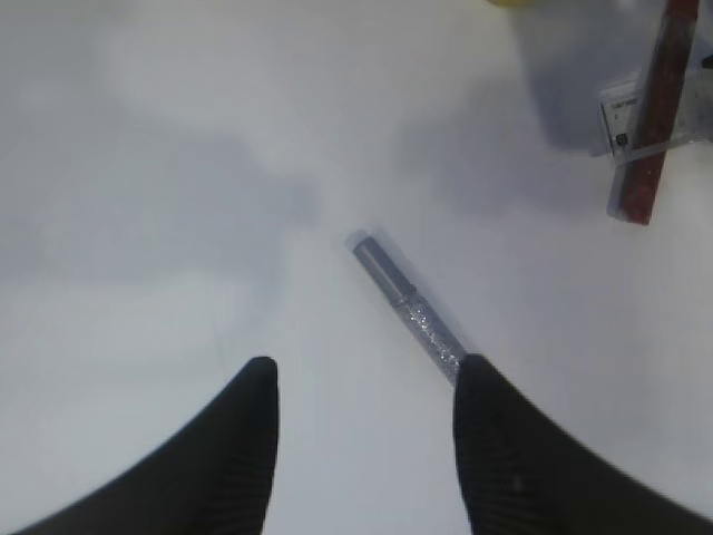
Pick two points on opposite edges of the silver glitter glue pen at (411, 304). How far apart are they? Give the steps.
Physical size ≈ 1.4 cm
Endpoints: (399, 315), (423, 296)
Apparent size = √((423 - 399)² + (315 - 296)²) = 31 px
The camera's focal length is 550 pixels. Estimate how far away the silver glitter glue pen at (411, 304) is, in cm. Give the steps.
Distance from the camera = focal length × physical size / apparent size = 550 × 1.4 / 31 = 24.8 cm
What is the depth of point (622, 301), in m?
0.266
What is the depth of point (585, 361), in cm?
26.5
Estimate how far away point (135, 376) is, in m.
0.247
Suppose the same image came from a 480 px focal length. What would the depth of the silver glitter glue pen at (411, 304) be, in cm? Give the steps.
Distance from the camera = focal length × physical size / apparent size = 480 × 1.4 / 31 = 21.7 cm
